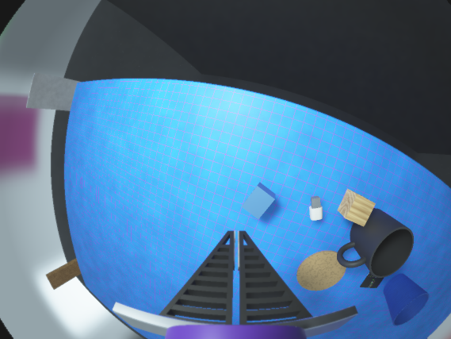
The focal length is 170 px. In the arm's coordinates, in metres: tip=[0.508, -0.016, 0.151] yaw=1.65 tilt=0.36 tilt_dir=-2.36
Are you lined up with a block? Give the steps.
Block: pixel (258, 201)
Where the gripper would land: (255, 197)
Gap right in the picture ~ 0.006 m
Gap up in the picture ~ -0.004 m
Picture right, in the arm's axes = (cos(yaw), sin(yaw)) = (cos(1.65), sin(1.65)) = (-0.079, 0.997)
Picture up, in the arm's axes = (-sin(yaw), cos(yaw)) = (-0.997, -0.079)
Move = gap right * picture right + gap up * picture up = 0.006 * (-0.079, 0.997) + (-0.004) * (-0.997, -0.079) = (0.004, 0.006) m
Goal = tip + move = (0.508, -0.016) + (0.004, 0.006) = (0.512, -0.010) m
Length of the move = sqrt(0.004**2 + 0.006**2) = 0.007 m
Lined up (within 0.02 m)? 0.007 < 0.02, so yes
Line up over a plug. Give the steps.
Plug: pixel (315, 209)
Where the gripper would land: (255, 197)
Gap right in the picture ~ 0.088 m
Gap up in the picture ~ -0.015 m
Picture right, in the arm's axes = (cos(yaw), sin(yaw)) = (cos(1.65), sin(1.65)) = (-0.079, 0.997)
Picture up, in the arm's axes = (-sin(yaw), cos(yaw)) = (-0.997, -0.079)
Move = gap right * picture right + gap up * picture up = 0.088 * (-0.079, 0.997) + (-0.015) * (-0.997, -0.079) = (0.008, 0.089) m
Goal = tip + move = (0.508, -0.016) + (0.008, 0.089) = (0.516, 0.073) m
Length of the move = sqrt(0.008**2 + 0.089**2) = 0.089 m
Lined up before moving (within 0.02 m)? 0.089 >= 0.02, so no
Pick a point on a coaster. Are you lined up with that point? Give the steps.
Coaster: pixel (320, 271)
Where the gripper would land: (255, 197)
Gap right in the picture ~ 0.126 m
Gap up in the picture ~ -0.136 m
Picture right, in the arm's axes = (cos(yaw), sin(yaw)) = (cos(1.65), sin(1.65)) = (-0.079, 0.997)
Picture up, in the arm's axes = (-sin(yaw), cos(yaw)) = (-0.997, -0.079)
Move = gap right * picture right + gap up * picture up = 0.126 * (-0.079, 0.997) + (-0.136) * (-0.997, -0.079) = (0.126, 0.136) m
Goal = tip + move = (0.508, -0.016) + (0.126, 0.136) = (0.634, 0.120) m
Length of the move = sqrt(0.126**2 + 0.136**2) = 0.185 m
Lined up (within 0.02 m)? 0.185 >= 0.02, so no
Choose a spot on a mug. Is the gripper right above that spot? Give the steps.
Mug: pixel (372, 238)
Where the gripper would land: (255, 197)
Gap right in the picture ~ 0.166 m
Gap up in the picture ~ -0.038 m
Picture right, in the arm's axes = (cos(yaw), sin(yaw)) = (cos(1.65), sin(1.65)) = (-0.079, 0.997)
Picture up, in the arm's axes = (-sin(yaw), cos(yaw)) = (-0.997, -0.079)
Move = gap right * picture right + gap up * picture up = 0.166 * (-0.079, 0.997) + (-0.038) * (-0.997, -0.079) = (0.025, 0.169) m
Goal = tip + move = (0.508, -0.016) + (0.025, 0.169) = (0.533, 0.153) m
Length of the move = sqrt(0.025**2 + 0.169**2) = 0.171 m
Lined up (within 0.02 m)? 0.171 >= 0.02, so no
